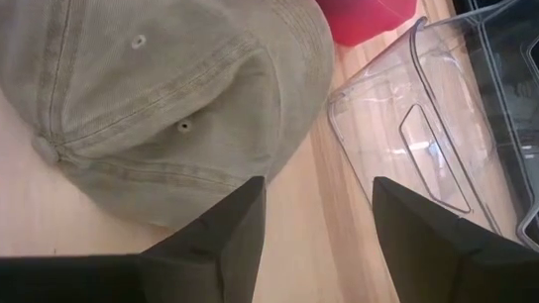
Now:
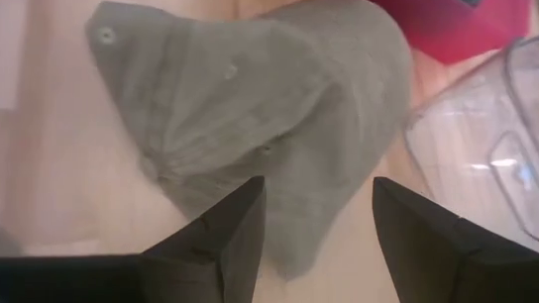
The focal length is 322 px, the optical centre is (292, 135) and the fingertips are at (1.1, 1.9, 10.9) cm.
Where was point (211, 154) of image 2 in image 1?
[120, 133]
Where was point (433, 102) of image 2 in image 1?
[354, 80]
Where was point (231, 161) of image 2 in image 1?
[143, 140]
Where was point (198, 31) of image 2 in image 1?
out of view
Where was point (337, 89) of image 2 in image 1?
[256, 63]
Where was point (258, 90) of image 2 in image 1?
[168, 60]
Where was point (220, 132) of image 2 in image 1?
[129, 108]
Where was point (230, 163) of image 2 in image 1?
[142, 143]
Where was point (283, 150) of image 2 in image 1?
[201, 126]
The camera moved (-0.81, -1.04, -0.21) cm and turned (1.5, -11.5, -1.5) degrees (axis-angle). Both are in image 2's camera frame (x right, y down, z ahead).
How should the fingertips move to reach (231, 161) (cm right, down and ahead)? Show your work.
Same point in image 1: (143, 140)
Lens distortion: small
Corrected for the turn = (143, 140) rotated by (-1.5, 11.5, 1.5) degrees = (215, 145)
Disparity in x = 215 - 231 = -16 px
Pixels from centre = 215 - 292 = -77 px
Depth = (focal length · move right - pixels from centre · move ahead) / disparity = (322 · (-0.81) - (-77) · (-0.21)) / (-16) = (-260.82 - 16.17) / (-16) = -276.99 / (-16) = 17.3 cm
Right of the camera = (x - centre x) · depth / focal length = (231 - 292) · 17.3 / 322 = -3.3 cm
Down from the camera = (y - centre y) · depth / focal length = (161 - 135) · 17.3 / 322 = 1.4 cm
From the fingertips = (right, down, depth) - fingertips = (-3.3, 1.4, 17.3) - (1.1, 1.9, 10.9) = (-4.4, -0.5, 6.4) cm
Would the fingertips close on that exact spot? no
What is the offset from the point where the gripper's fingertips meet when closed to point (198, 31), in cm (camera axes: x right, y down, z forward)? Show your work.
Same point in image 1: out of view, so can't triangulate
Depth by eye ≈ 15.3 cm
Right of the camera = (x - centre x) · depth / focal length = (198 - 292) · 15.3 / 322 = -4.5 cm
Down from the camera = (y - centre y) · depth / focal length = (31 - 135) · 15.3 / 322 = -4.9 cm
From the fingertips = (right, down, depth) - fingertips = (-4.5, -4.9, 15.3) - (1.1, 1.9, 10.9) = (-5.6, -6.8, 4.4) cm
Would the fingertips close on that exact spot? no
